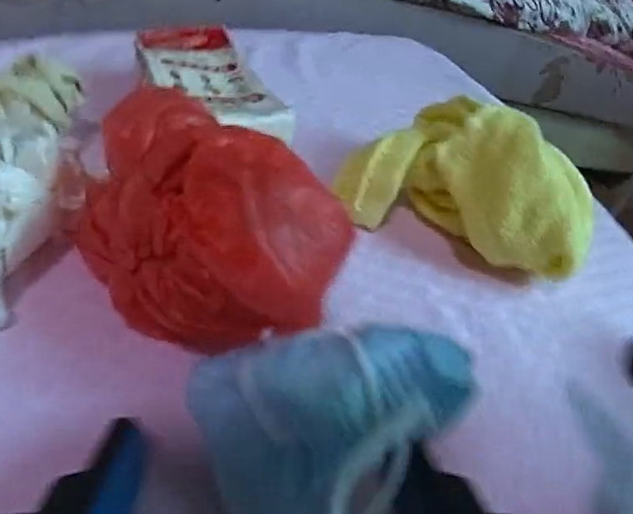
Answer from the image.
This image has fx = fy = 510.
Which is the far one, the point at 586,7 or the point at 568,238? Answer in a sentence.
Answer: Measured from the camera, the farther of the point at 586,7 and the point at 568,238 is the point at 586,7.
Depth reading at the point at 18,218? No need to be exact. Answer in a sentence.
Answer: Looking through the camera, the point at 18,218 is about 0.14 m away.
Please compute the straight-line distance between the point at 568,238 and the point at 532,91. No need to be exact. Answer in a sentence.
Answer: A string stretched from the point at 568,238 to the point at 532,91 would measure 0.51 m.
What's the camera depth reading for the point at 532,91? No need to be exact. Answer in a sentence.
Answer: In this image, the depth of the point at 532,91 is roughly 0.61 m.
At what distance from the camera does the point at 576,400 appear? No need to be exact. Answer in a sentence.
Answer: In this image, the depth of the point at 576,400 is roughly 0.17 m.
